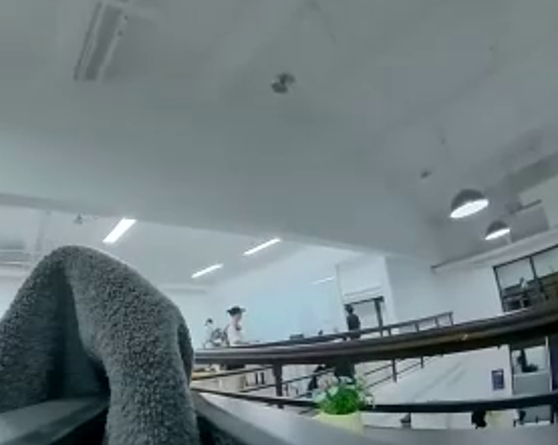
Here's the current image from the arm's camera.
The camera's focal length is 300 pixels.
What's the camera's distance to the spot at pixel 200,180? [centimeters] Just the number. 294.4
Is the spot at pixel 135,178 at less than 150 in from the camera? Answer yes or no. Yes.
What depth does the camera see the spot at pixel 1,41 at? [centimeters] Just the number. 163.4
